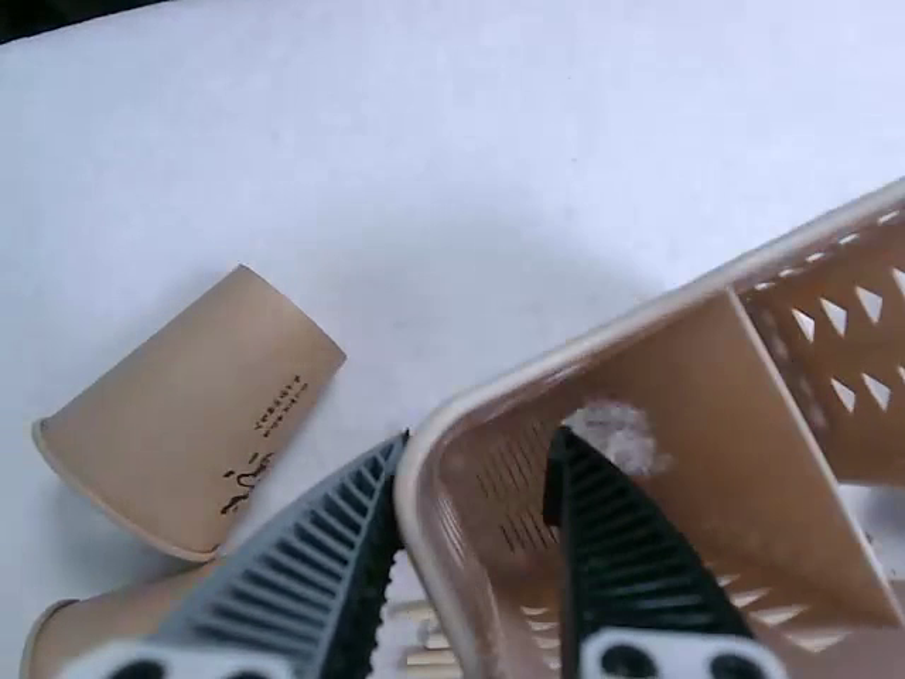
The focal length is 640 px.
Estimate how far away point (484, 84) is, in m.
0.294
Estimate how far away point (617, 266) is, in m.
0.276
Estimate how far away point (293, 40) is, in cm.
30.2
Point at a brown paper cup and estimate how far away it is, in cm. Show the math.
Pixel: (167, 442)
Opposite edges: (107, 511), (277, 290)
Size in pixels = sqrt((277 - 107)^2 + (511 - 290)^2) = 279 px
Actual size: about 8.8 cm
Distance from the camera = focal length * actual size / size in pixels = 640 * 8.8 / 279 = 20.2 cm
